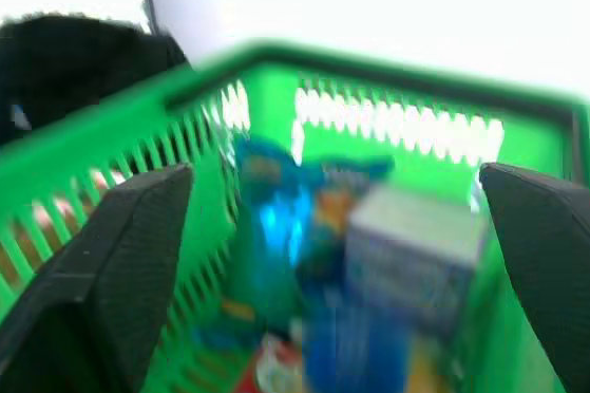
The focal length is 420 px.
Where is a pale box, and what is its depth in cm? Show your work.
Location: (412, 256)
Opposite edges: (346, 234), (473, 280)
Apparent span = sqrt((473 - 346)^2 + (280 - 234)^2) = 135 px
Actual span ≈ 7.4 cm
Distance from the camera = focal length * actual span / apparent span = 420 * 7.4 / 135 = 23.0 cm
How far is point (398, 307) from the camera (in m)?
0.247
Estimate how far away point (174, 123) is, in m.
0.300
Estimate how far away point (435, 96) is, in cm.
32.0
